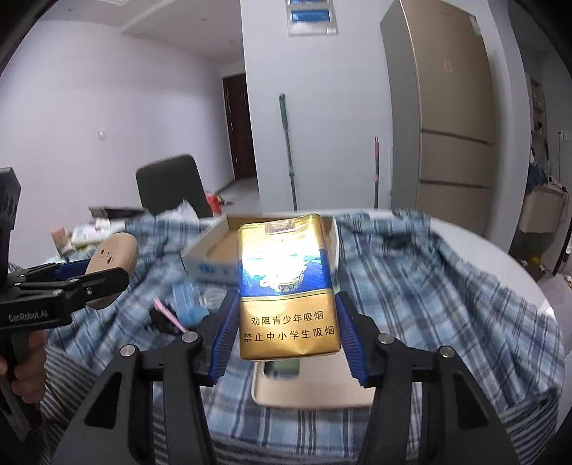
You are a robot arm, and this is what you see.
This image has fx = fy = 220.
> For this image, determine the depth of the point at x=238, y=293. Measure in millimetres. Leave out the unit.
117
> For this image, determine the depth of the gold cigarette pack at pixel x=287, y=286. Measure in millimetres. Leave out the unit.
116
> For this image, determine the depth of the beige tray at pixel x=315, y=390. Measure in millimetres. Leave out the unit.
174
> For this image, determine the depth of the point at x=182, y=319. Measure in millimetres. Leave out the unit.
237
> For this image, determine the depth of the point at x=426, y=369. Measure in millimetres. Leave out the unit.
58
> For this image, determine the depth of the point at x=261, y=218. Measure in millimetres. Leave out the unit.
462
